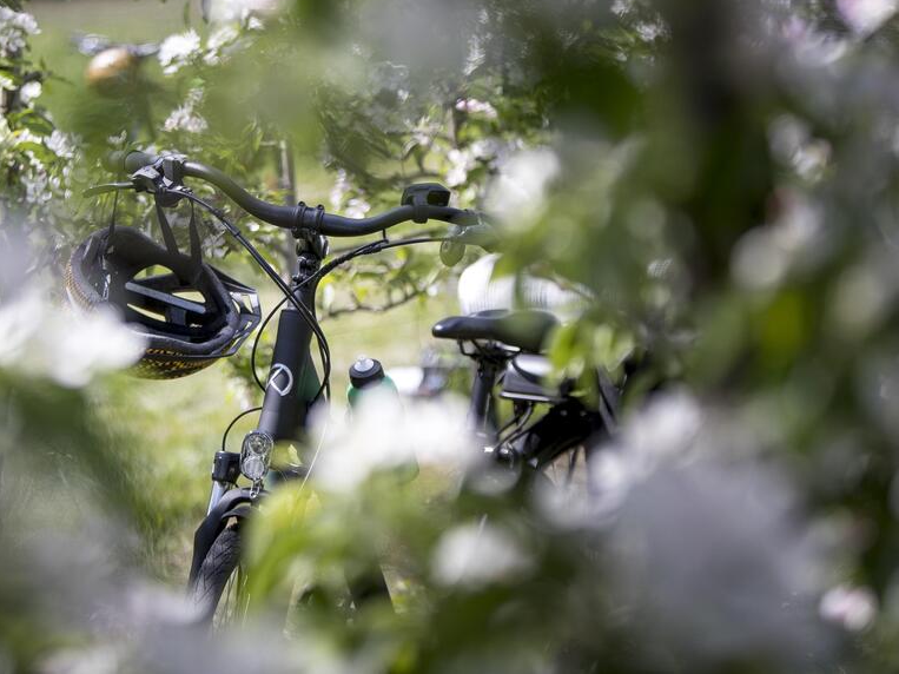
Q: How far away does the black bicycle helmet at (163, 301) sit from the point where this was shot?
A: 2.448 meters.
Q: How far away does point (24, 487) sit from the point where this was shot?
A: 1.196 meters.
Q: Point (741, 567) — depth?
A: 1.163 meters.
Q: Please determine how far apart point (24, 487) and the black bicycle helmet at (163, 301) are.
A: 1.260 meters.
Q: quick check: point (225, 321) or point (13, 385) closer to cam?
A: Point (13, 385).
